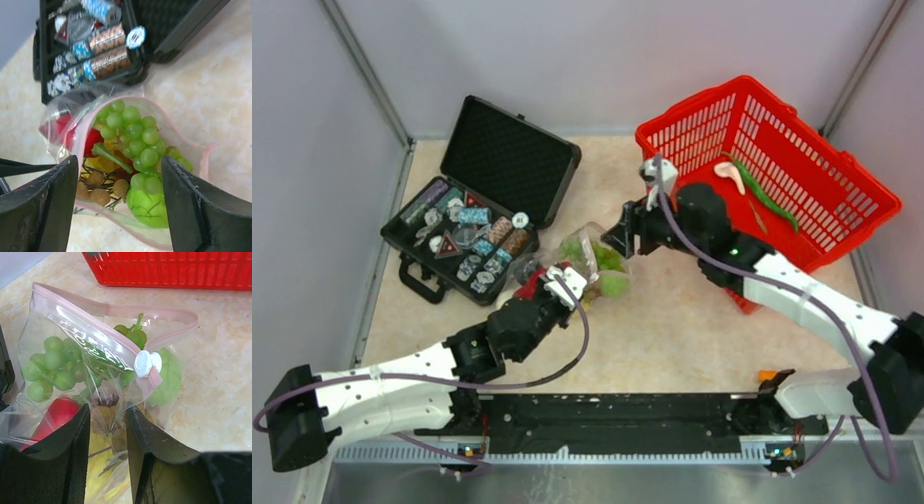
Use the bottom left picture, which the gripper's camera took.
the white slider at pixel (147, 363) left-right relation to gripper = Right
